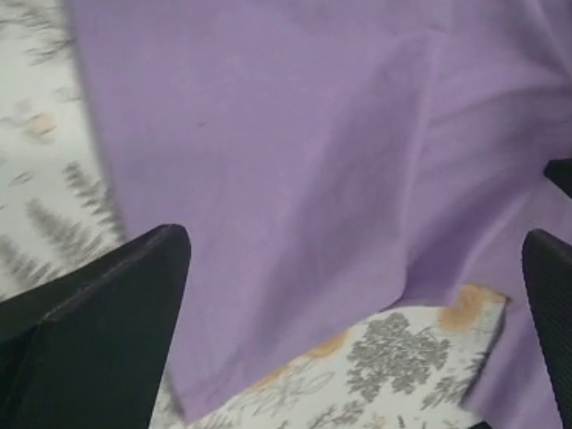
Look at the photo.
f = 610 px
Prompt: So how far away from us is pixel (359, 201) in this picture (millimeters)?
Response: 321 millimeters

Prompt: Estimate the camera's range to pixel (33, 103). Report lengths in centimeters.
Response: 23.0 centimeters

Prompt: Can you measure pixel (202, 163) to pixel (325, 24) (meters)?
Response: 0.084 meters

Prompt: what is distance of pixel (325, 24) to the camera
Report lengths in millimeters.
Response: 274 millimeters

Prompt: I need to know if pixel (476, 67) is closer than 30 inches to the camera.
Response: Yes

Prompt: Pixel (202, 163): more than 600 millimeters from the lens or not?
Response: No

